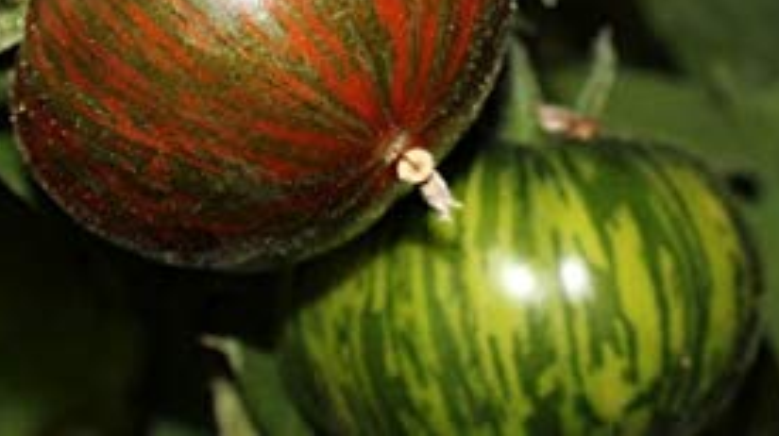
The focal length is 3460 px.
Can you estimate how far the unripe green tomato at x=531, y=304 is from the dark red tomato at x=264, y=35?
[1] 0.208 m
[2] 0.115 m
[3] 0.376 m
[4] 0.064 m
[4]
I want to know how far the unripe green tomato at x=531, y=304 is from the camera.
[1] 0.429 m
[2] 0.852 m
[1]
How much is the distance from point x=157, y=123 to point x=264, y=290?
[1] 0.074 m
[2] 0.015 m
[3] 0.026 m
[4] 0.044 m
[1]
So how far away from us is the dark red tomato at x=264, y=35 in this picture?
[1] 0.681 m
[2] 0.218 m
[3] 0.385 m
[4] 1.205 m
[3]
